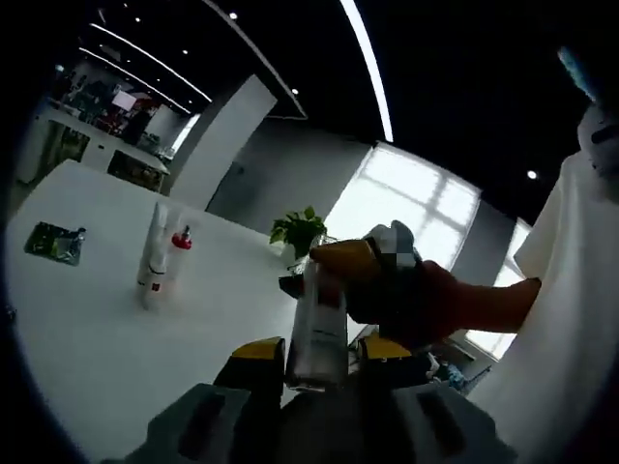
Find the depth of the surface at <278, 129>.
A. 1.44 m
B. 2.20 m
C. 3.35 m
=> C.
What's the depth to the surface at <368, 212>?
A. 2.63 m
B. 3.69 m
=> A.
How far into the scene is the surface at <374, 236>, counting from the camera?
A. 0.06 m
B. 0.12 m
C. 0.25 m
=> C.
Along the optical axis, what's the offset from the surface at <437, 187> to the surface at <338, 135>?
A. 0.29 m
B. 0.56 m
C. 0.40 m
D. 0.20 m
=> B.
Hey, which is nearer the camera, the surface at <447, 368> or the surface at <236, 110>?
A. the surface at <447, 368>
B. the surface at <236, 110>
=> A.
